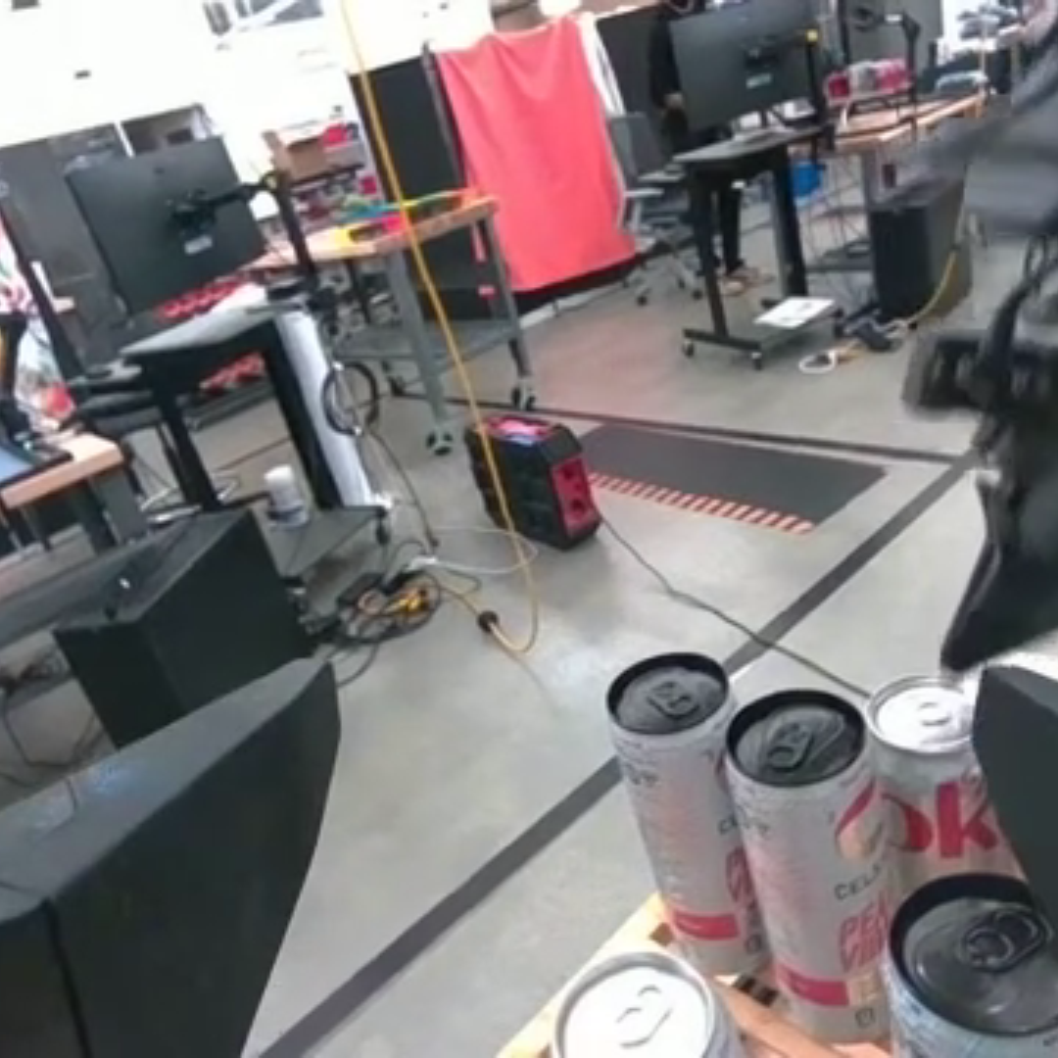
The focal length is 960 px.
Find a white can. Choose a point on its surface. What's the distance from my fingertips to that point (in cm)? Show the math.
Where the fingertips would meet: at (660, 704), depth ~ 11.0 cm
White can: at (803, 768), depth ~ 35.2 cm
Ahead = object depth - fingertip depth = 35.2 - 11.0 = 24.2 cm
Right of the fingertips ~ 7.5 cm
Down from the fingertips ~ 6.6 cm
Straight-line distance = sqrt(ahead**2 + right**2 + down**2) = sqrt(24.2**2 + 7.5**2 + 6.6**2) = 26.2 cm
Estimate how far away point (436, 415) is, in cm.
451.3
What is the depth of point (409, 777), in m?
2.34
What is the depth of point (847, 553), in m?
2.77
